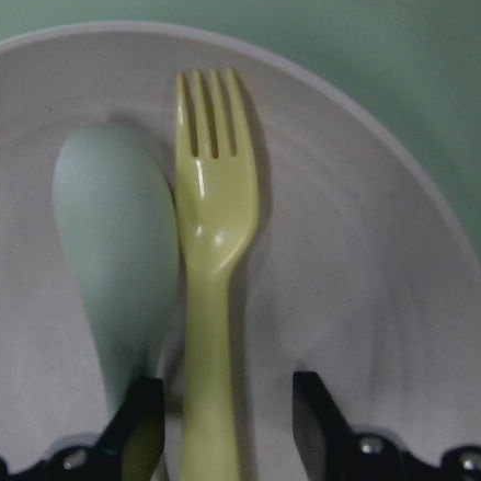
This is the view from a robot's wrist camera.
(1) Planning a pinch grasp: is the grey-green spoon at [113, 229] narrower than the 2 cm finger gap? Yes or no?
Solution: no
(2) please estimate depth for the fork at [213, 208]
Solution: roughly 14.7 cm
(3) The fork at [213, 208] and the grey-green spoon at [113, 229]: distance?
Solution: roughly 2.9 cm
